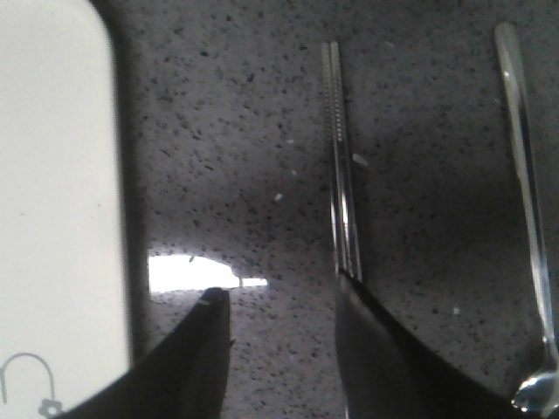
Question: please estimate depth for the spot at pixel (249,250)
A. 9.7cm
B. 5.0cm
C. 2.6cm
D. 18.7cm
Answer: D

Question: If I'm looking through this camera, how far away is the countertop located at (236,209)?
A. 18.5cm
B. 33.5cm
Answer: A

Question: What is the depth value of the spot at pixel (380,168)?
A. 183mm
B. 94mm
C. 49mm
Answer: A

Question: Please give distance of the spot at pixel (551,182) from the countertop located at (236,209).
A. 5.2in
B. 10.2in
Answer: A

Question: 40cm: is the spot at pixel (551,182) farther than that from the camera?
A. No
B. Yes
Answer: A

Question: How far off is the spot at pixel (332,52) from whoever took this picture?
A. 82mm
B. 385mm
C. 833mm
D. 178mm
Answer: D

